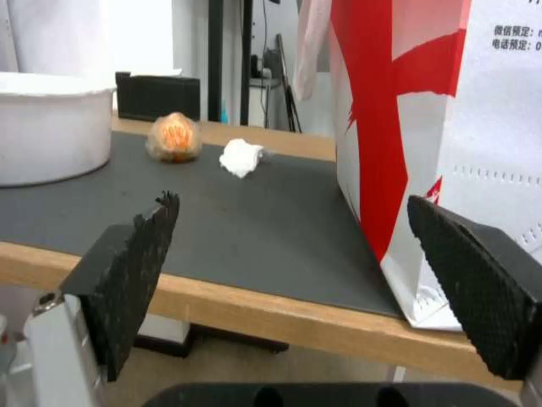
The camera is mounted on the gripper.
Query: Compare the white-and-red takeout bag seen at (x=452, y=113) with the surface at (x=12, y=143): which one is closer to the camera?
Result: the white-and-red takeout bag seen at (x=452, y=113)
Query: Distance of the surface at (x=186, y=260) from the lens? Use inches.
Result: approximately 10.1 in
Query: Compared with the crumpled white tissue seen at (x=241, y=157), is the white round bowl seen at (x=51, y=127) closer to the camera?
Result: yep
